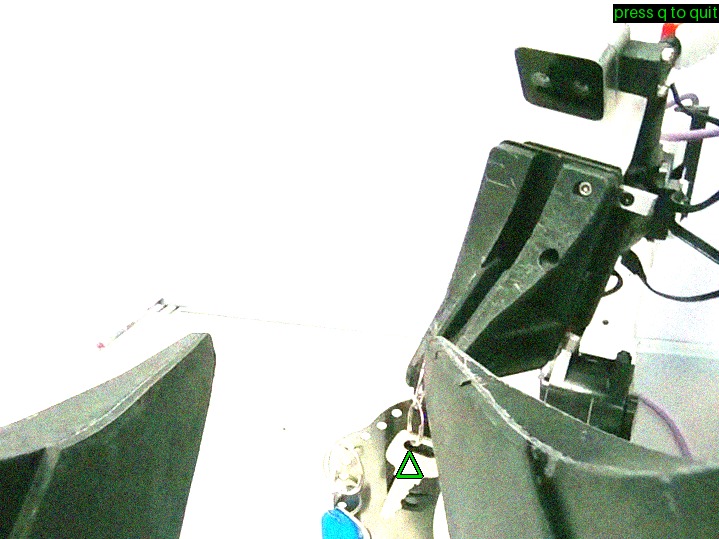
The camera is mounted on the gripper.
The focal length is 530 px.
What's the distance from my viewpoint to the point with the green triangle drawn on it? 22.8 cm
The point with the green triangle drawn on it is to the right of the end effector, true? yes
